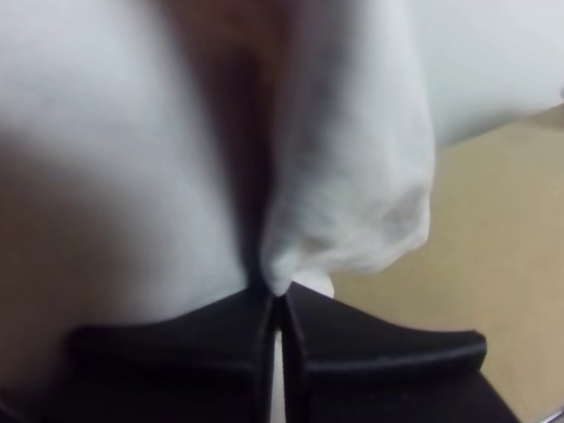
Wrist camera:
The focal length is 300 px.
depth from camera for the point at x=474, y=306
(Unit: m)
About 0.154 m

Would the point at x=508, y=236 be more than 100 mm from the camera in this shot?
Yes

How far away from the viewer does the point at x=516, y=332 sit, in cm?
About 12.3 cm

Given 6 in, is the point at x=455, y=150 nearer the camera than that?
No

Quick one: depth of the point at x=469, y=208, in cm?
About 22.8 cm

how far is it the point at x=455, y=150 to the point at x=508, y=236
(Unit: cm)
About 17.2 cm

